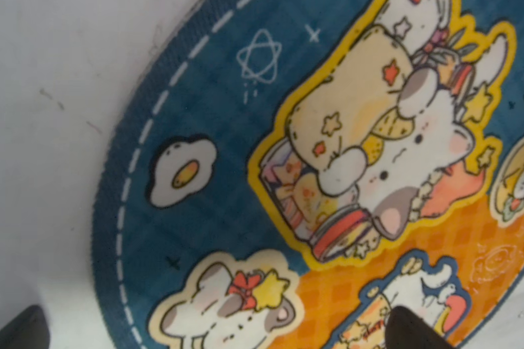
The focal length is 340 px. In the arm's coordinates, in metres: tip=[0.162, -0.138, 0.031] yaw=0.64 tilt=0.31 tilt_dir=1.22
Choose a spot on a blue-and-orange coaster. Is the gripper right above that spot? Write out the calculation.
Blue-and-orange coaster: pixel (340, 161)
Spot straight below the gripper: (215, 297)
Error right in the picture ≈ 0.040 m
Error up in the picture ≈ 0.039 m
Picture right, in the arm's axes = (cos(yaw), sin(yaw)) = (cos(0.64), sin(0.64)) = (0.802, 0.597)
Picture up, in the arm's axes = (-sin(yaw), cos(yaw)) = (-0.597, 0.802)
Move = error right × picture right + error up × picture up = 0.040 × (0.802, 0.597) + 0.039 × (-0.597, 0.802) = (0.009, 0.055) m
New position = tip + move = (0.162, -0.138) + (0.009, 0.055) = (0.171, -0.083) m
Distance to move = √(0.009² + 0.055²) = 0.056 m
Lined up (within 0.02 m)? 0.056 ≥ 0.02, so no
